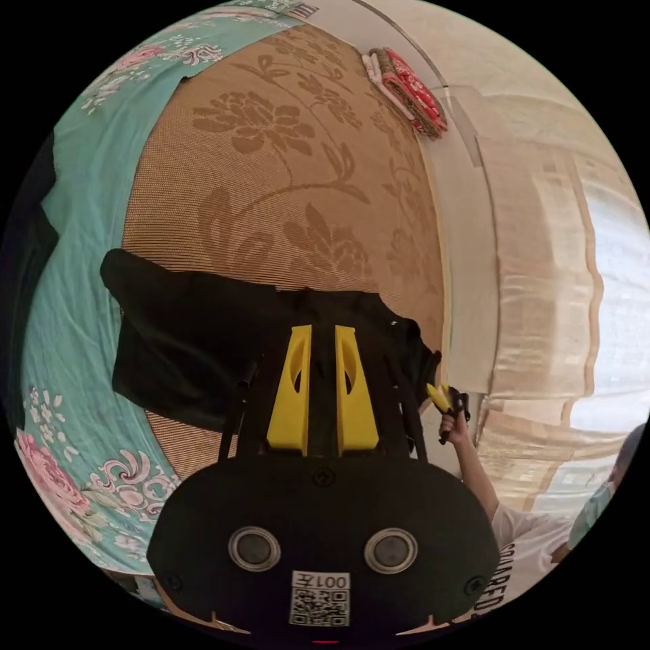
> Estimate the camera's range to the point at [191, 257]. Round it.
14 cm
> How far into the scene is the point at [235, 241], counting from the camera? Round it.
17 cm
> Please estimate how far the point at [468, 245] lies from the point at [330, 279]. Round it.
79 cm
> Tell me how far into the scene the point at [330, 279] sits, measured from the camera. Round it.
26 cm
